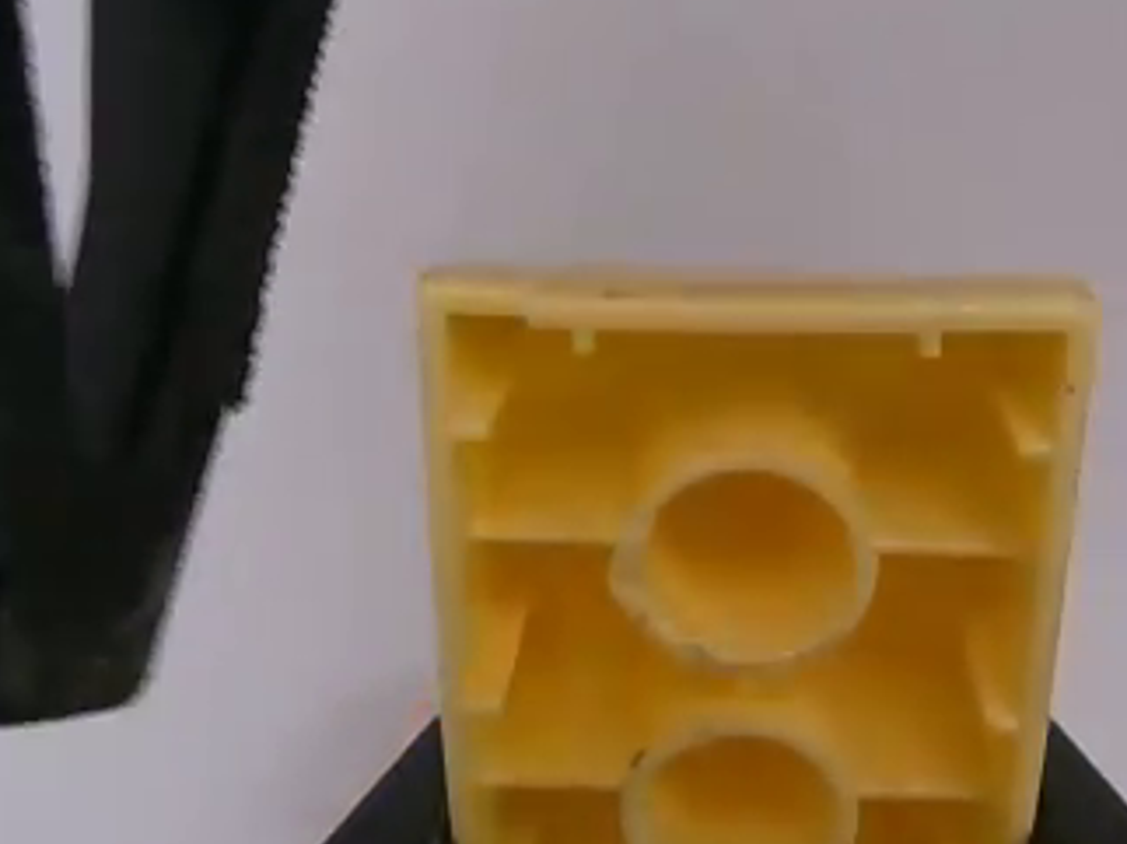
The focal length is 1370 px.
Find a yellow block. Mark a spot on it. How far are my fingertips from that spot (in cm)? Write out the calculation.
Where the fingertips would meet: pixel (719, 782), depth ≈ 9.5 cm
Yellow block: pixel (757, 520), depth ≈ 7.4 cm
Ahead = object depth - fingertip depth = 7.4 - 9.5 = -2.1 cm
Right of the fingertips ≈ 0.2 cm
Down from the fingertips ≈ -2.2 cm
Distance = √(ahead² + right² + down²) = √((-2.1)² + 0.2² + (-2.2)²) = 3.0 cm
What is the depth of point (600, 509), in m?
0.07
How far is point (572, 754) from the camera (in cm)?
7.3
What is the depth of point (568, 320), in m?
0.07
